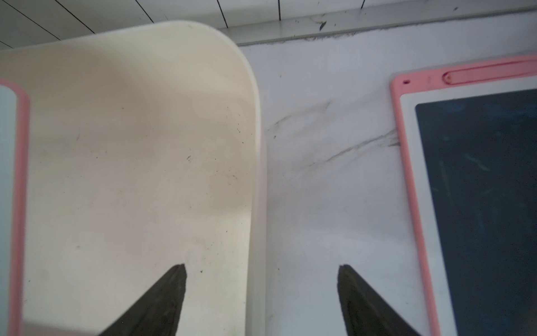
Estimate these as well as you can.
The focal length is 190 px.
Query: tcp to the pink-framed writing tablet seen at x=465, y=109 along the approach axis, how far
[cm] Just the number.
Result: 7.0
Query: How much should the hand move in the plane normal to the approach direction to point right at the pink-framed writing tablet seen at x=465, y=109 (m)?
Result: right 0.139 and up 0.064
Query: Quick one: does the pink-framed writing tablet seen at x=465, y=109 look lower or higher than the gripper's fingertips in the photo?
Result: higher
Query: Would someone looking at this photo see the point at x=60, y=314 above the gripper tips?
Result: no
